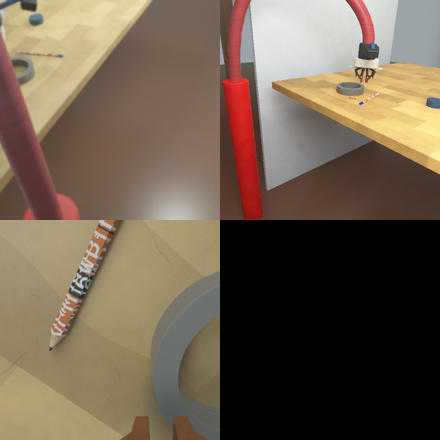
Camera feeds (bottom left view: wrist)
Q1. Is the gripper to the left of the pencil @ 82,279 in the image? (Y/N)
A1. N.

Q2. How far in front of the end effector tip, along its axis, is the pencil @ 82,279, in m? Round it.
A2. In the gripper's forward direction, the gap from the tips to the pencil @ 82,279 measures 0.03 m.

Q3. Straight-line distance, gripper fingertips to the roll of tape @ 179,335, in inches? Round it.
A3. Measured at the fingertips, my distance to the roll of tape @ 179,335 is 2 in.

